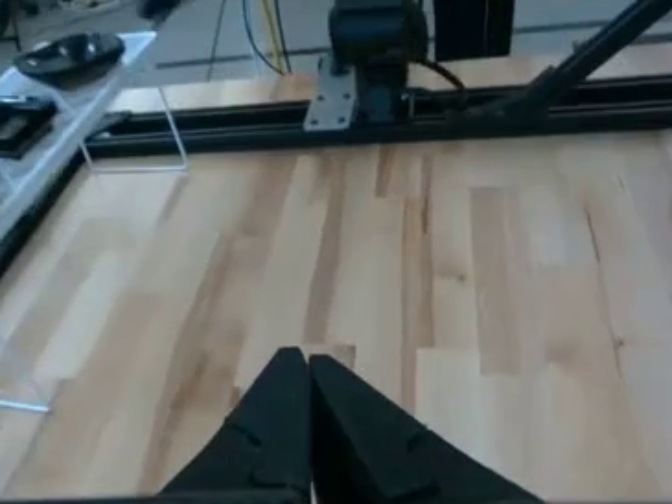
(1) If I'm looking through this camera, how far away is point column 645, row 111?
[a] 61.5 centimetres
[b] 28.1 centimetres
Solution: [a]
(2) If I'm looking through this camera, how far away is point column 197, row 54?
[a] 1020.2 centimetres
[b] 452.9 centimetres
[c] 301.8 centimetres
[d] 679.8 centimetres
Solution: [c]
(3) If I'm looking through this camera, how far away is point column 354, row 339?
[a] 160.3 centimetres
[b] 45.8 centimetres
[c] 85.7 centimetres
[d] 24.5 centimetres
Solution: [b]
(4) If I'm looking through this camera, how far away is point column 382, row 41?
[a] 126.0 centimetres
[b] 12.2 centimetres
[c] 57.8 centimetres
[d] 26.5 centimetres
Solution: [c]
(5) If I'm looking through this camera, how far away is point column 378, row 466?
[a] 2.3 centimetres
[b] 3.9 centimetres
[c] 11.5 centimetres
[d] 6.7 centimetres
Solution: [d]
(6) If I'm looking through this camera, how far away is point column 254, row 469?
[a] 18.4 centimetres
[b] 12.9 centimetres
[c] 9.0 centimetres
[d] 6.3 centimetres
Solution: [d]
